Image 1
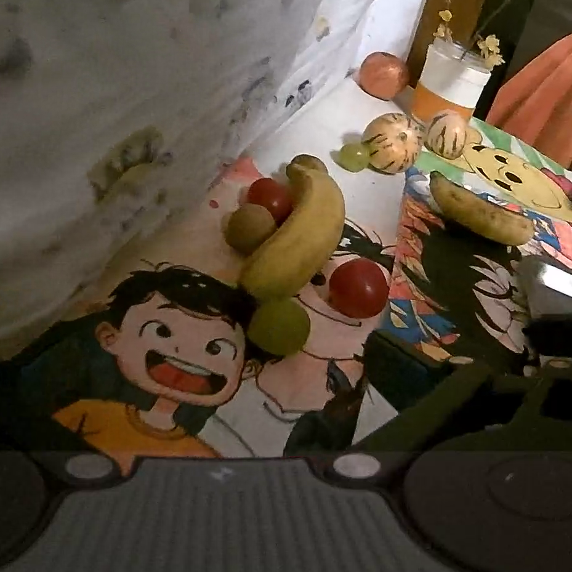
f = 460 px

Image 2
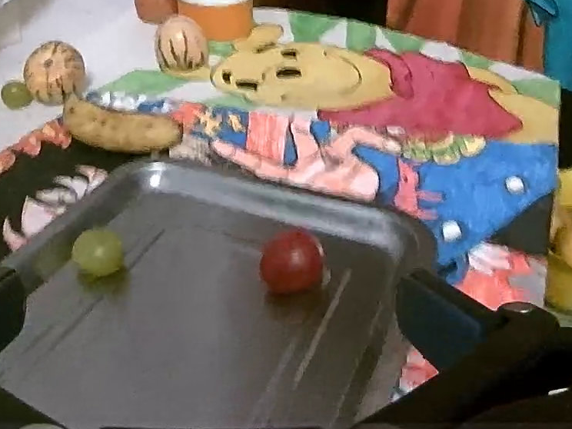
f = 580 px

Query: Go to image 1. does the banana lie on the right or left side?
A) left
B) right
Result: B
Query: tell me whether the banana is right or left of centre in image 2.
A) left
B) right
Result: A
